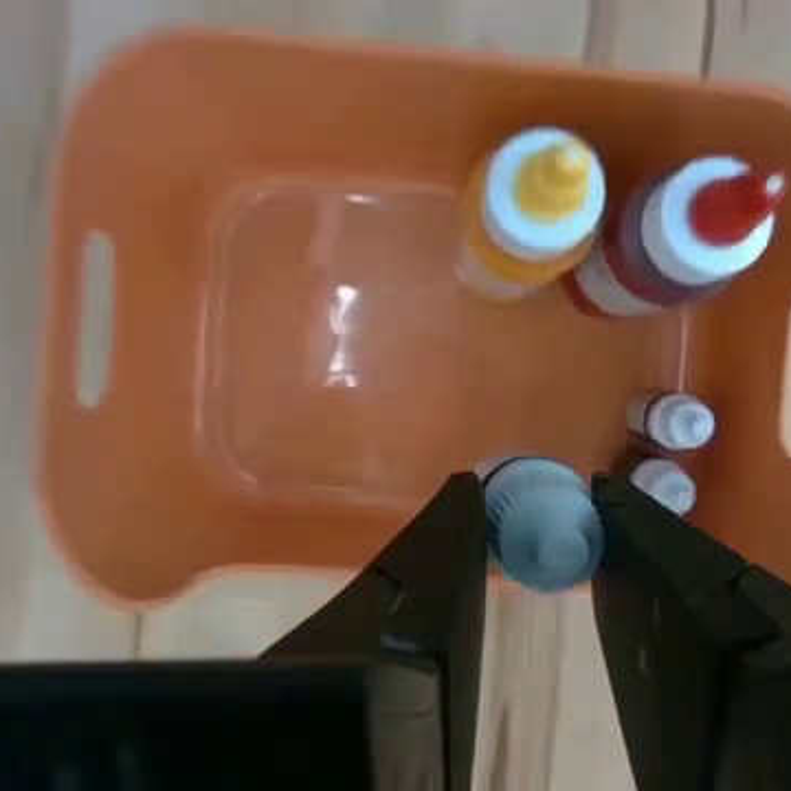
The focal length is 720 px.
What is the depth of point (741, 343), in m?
0.236
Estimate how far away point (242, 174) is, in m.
0.241
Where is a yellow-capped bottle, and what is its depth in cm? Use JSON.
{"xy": [530, 209], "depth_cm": 15.8}
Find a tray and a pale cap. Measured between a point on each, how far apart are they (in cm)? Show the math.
Tray: at (135, 330), depth ≈ 21.0 cm
Pale cap: at (541, 495), depth ≈ 9.4 cm
Difference in the image plane ≈ 11.5 cm
Depth difference = 21.0 − 9.4 = 11.6 cm
Total distance = √(difference in the image plane² + depth difference²) = √(11.5² + 11.6²) = 16.3 cm
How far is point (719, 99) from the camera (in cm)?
18.2
